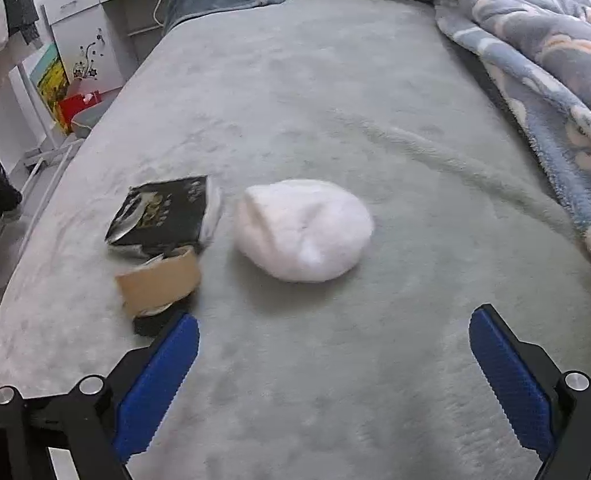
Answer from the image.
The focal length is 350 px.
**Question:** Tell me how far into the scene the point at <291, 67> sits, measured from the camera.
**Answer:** 0.405m

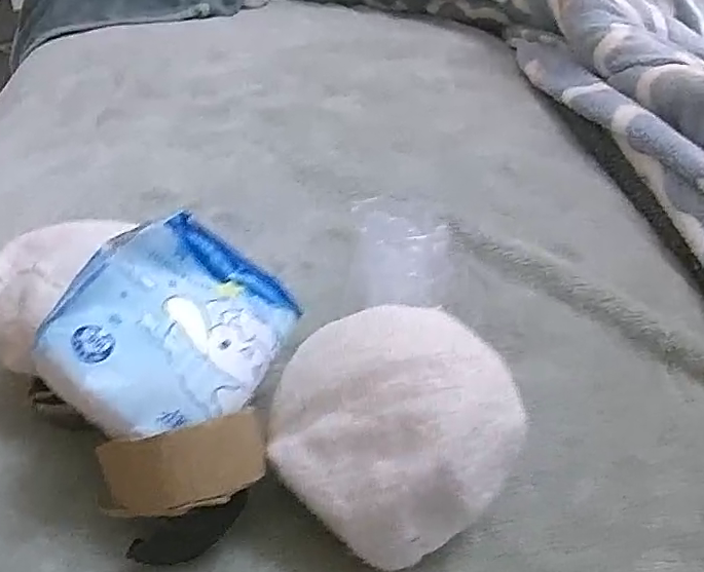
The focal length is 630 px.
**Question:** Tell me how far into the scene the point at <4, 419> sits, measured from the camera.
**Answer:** 0.195m

